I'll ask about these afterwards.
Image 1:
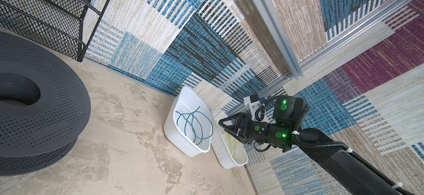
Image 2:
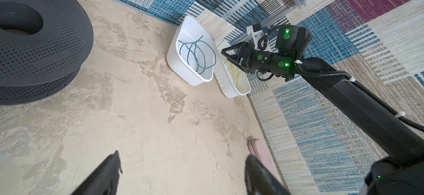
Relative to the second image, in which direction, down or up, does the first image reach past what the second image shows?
up
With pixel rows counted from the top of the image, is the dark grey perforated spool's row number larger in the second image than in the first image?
no
